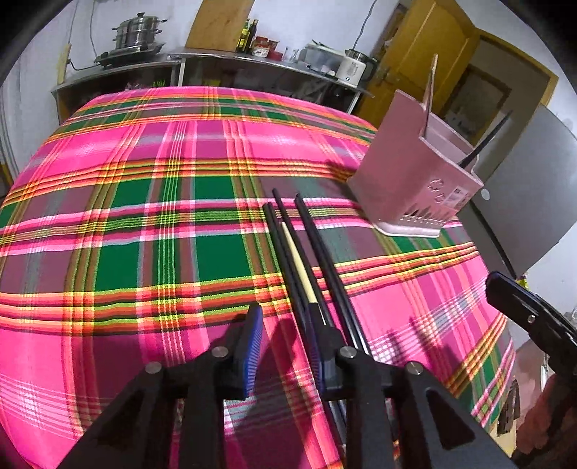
<question>Give me the depth of the spot at (302,402). (in millimeters) Number only.</question>
<answer>115</answer>
<question>Depth to the spot at (458,154), please. (in millimeters) Number only.</question>
<answer>205</answer>
<question>Find which of the spot at (256,161) and the spot at (325,280) lies farther from the camera.</question>
<answer>spot at (256,161)</answer>
<question>Let me check the distance from the spot at (256,161) to the spot at (444,99). (in millimeters) Number only.</question>
<answer>2098</answer>
<question>Distance of the spot at (455,176) from the lens? (in millimeters) Number only.</question>
<answer>172</answer>
<question>Is the gap between the camera and the spot at (444,99) smaller than 3000 mm?</question>
<answer>yes</answer>
<question>Depth of the spot at (429,363) from the viewer? (in millimeters) Number only.</question>
<answer>153</answer>
<question>what is distance between the spot at (455,176) and the spot at (325,280)
(in millimeters) Number only.</question>
<answer>179</answer>
